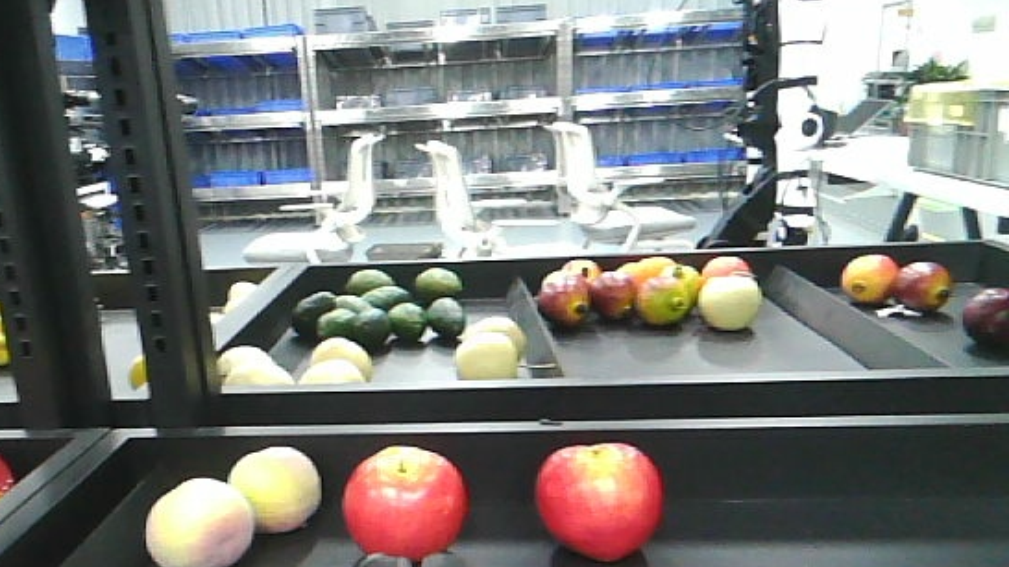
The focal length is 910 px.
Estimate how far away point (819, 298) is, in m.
1.319
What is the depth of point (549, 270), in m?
1.554
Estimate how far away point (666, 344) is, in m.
1.274
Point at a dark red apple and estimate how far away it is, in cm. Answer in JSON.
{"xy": [599, 490], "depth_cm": 69.3}
